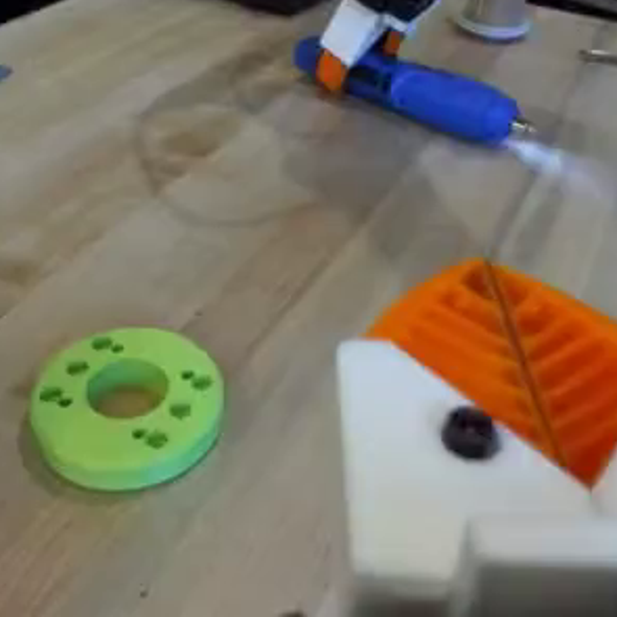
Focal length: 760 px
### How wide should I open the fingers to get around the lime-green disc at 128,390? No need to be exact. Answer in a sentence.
The width across the lime-green disc at 128,390 works out to 0.09 metres.

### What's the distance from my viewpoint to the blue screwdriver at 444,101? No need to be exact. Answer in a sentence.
Relative to the camera, the blue screwdriver at 444,101 sits at a depth of 0.61 metres.

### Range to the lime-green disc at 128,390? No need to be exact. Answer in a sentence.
The lime-green disc at 128,390 has a depth from the camera of 0.37 metres.

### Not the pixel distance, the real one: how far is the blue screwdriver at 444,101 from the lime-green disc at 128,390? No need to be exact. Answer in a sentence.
Measured point to point, the blue screwdriver at 444,101 and the lime-green disc at 128,390 are 0.36 metres apart.

